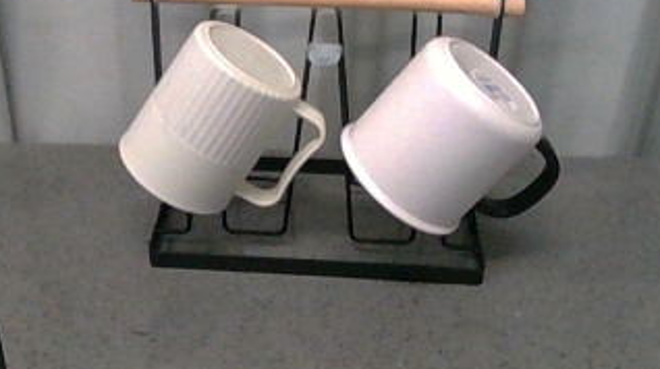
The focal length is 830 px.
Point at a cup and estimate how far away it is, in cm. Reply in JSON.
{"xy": [191, 146], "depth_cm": 49.0}
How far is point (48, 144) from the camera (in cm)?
71.0
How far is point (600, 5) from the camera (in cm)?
64.4
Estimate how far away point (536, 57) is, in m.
0.689
